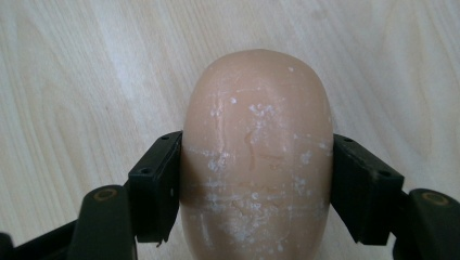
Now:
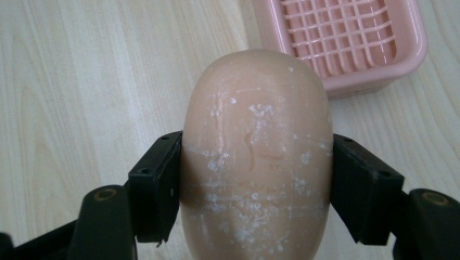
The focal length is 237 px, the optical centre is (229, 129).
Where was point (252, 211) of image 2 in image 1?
moved
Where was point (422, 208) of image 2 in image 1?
on the gripper
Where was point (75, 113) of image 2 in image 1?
out of view
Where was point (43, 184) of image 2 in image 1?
[35, 73]
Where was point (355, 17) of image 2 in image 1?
out of view
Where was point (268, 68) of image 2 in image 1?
moved
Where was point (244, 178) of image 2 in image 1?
moved
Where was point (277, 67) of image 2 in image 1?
moved
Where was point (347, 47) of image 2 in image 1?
out of view
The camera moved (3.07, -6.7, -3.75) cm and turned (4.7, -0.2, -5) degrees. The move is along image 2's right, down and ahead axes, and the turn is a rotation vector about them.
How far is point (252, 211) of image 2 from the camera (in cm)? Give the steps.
Same point in image 1: it moved, so can't triangulate
Depth ≈ 7.0 cm
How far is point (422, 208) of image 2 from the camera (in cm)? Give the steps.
Same point in image 1: it moves with the camera, so can't triangulate
Depth ≈ 5.8 cm
